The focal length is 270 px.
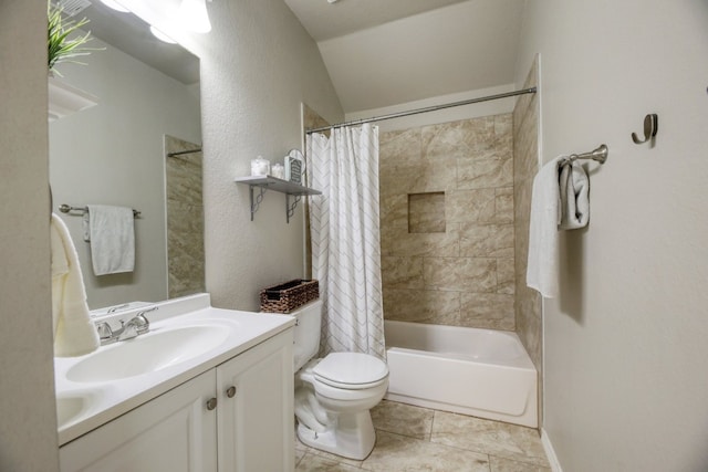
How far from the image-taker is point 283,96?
74.6 inches

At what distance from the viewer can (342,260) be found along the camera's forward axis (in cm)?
201

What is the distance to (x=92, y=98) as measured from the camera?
0.82m

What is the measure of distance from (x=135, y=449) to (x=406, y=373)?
1652 millimetres

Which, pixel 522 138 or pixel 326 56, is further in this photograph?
pixel 326 56

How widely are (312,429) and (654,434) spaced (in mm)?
1537

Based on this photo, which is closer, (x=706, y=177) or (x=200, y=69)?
(x=706, y=177)

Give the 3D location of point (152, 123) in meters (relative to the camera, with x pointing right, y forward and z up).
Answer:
(-0.82, 1.11, 0.46)

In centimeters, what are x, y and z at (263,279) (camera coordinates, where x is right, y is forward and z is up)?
(-55, 167, -26)

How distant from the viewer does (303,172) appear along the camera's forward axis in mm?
1933

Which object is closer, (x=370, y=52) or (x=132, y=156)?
(x=132, y=156)

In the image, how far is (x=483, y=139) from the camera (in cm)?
245

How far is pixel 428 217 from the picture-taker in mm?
2711

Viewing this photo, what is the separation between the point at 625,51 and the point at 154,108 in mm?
1609

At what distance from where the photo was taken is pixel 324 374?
1.44 m

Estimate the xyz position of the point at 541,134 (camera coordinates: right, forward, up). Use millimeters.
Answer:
(1055, 1535, 572)

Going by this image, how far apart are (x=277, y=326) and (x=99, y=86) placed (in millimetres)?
1039

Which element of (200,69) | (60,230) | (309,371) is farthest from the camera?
(309,371)

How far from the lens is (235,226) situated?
58.1 inches

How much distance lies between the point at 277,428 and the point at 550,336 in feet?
4.55

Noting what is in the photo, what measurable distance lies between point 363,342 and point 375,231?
2.61 ft

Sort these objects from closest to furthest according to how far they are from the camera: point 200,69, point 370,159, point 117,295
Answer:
point 117,295
point 200,69
point 370,159

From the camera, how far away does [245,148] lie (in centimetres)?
154
